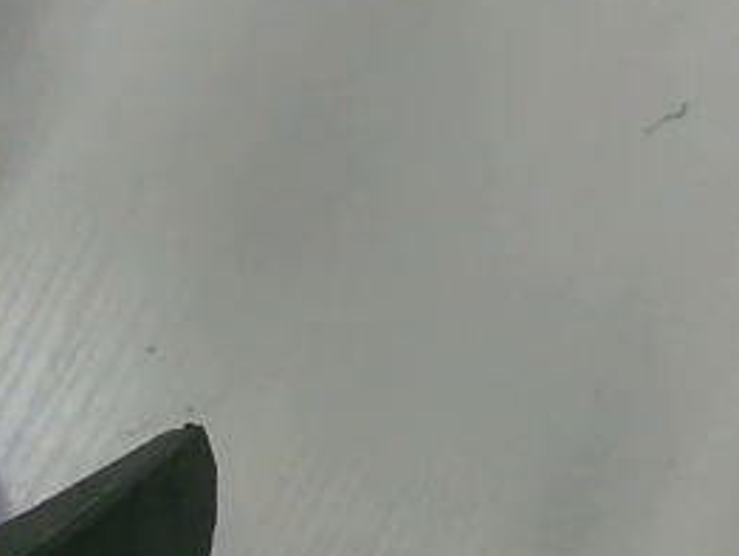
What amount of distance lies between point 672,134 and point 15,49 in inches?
7.82

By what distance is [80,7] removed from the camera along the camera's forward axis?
345 mm

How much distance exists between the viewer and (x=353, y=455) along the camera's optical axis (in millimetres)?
324

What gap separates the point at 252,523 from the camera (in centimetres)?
32.1

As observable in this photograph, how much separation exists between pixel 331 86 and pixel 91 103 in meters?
0.070

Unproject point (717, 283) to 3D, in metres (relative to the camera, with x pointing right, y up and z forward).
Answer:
(0.108, -0.002, 0.331)

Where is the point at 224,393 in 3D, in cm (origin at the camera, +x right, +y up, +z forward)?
(-4.1, -3.4, 32.7)

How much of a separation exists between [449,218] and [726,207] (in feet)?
0.285

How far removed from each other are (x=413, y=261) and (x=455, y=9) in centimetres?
8.0

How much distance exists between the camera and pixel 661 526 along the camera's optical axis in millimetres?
320

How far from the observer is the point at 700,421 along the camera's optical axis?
1.064ft

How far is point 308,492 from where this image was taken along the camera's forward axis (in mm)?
322

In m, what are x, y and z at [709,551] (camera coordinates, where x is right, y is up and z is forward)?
(0.102, -0.083, 0.318)

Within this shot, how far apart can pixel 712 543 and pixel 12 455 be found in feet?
0.671

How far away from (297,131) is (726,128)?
0.133 m

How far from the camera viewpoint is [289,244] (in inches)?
13.13

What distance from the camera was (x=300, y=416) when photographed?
32.6cm

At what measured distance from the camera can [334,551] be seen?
31.9cm
